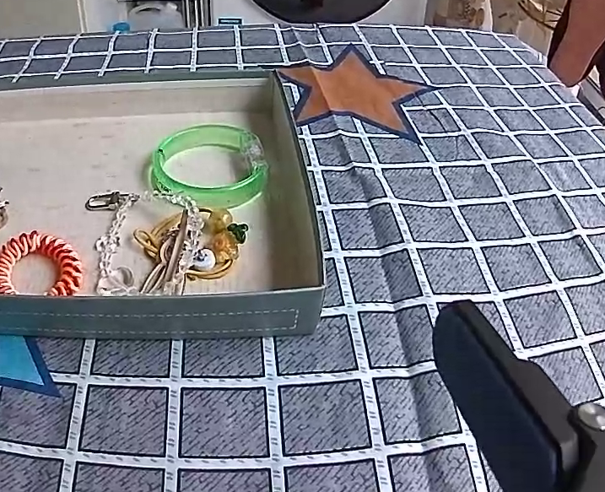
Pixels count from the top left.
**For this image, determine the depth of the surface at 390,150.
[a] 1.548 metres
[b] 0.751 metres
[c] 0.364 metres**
c

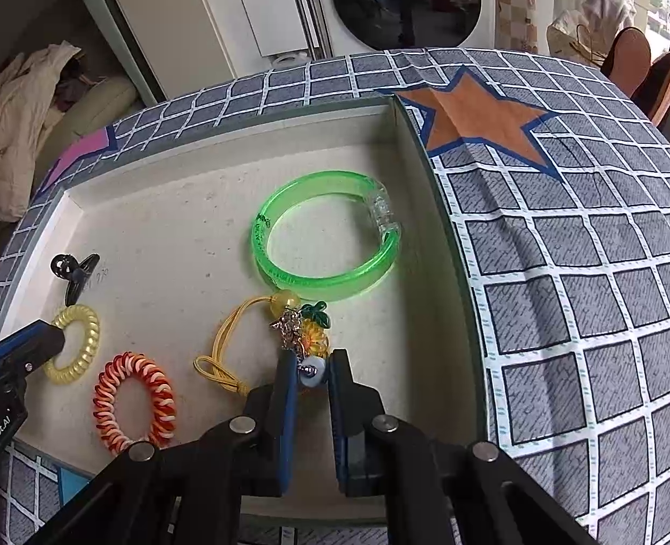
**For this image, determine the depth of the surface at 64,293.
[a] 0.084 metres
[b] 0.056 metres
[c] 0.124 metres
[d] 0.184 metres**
d

